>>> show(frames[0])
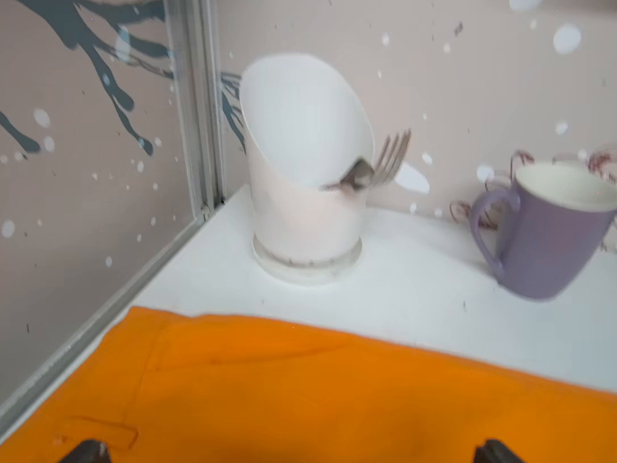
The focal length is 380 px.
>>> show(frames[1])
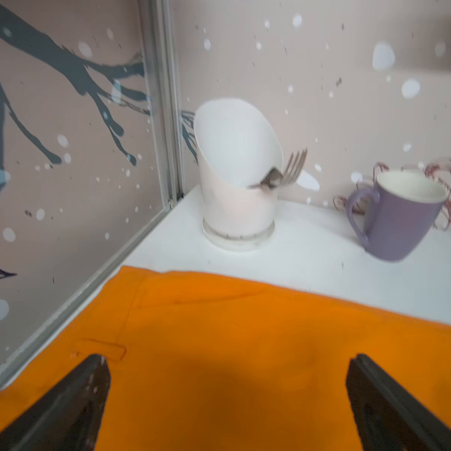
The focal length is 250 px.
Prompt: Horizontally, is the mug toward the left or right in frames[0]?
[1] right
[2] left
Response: [1] right

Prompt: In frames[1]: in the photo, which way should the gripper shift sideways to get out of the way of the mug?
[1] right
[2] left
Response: [2] left

